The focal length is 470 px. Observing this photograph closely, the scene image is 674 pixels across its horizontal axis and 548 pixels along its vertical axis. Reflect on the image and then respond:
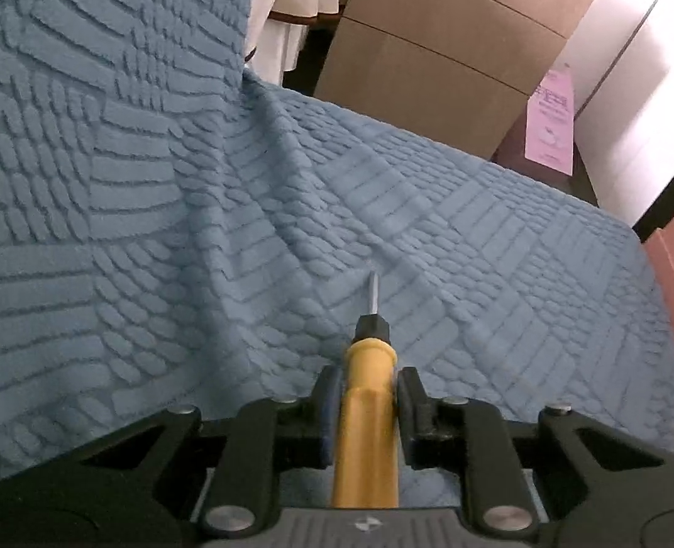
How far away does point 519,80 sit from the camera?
830 mm

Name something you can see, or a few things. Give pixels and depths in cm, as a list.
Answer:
- yellow-handled screwdriver [368, 415]: 12.6 cm

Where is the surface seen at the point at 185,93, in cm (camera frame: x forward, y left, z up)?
(24.3, 8.7, 10.1)

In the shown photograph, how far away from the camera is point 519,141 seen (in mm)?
1086

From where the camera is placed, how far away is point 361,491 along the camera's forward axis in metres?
0.104

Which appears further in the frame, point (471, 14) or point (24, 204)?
point (471, 14)

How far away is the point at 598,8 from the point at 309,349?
1.338 metres

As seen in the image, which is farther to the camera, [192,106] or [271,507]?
[192,106]

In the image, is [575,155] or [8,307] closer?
[8,307]

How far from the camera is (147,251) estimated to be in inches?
8.31

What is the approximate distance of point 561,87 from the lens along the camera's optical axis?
1.110 m

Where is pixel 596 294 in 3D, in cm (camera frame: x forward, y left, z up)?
(29.6, -18.2, -1.5)

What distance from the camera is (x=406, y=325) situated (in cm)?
23.6

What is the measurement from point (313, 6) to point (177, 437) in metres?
0.635

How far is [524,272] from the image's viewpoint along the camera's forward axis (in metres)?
0.288

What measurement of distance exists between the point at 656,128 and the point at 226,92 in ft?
3.470

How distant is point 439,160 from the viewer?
33.8 cm

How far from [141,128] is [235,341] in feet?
0.369
